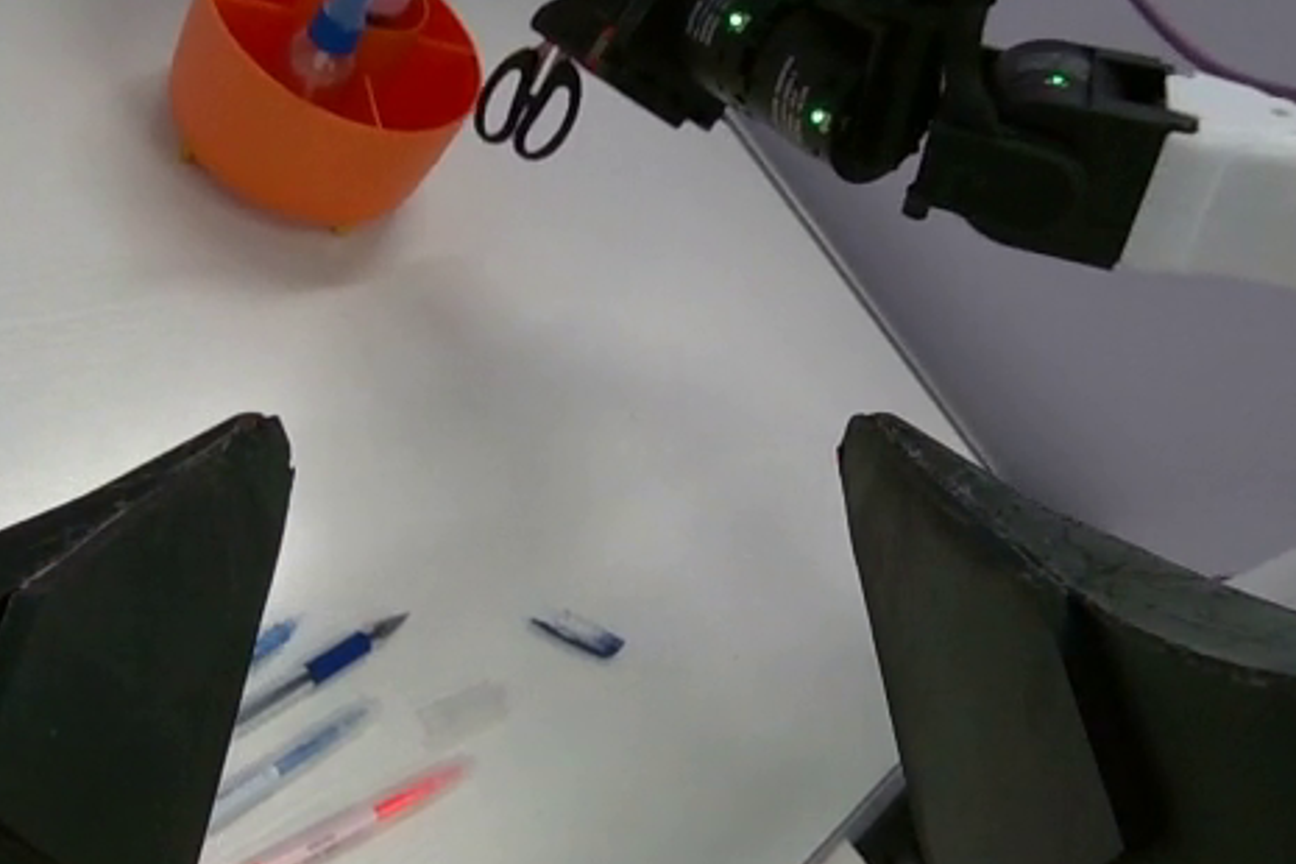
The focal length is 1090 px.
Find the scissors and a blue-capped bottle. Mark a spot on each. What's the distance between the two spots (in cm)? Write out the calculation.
Scissors: pixel (544, 73), depth ≈ 53.7 cm
Blue-capped bottle: pixel (327, 45), depth ≈ 49.3 cm
Gap in the image plane ≈ 9.6 cm
Depth gap = 53.7 - 49.3 = 4.4 cm
Straight-line distance = √(gap in the image plane² + depth gap²) = √(9.6² + 4.4²) = 10.6 cm
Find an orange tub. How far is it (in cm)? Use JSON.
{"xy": [338, 160], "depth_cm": 52.8}
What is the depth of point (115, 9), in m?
0.60
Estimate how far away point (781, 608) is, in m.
0.61
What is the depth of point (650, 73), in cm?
46.5
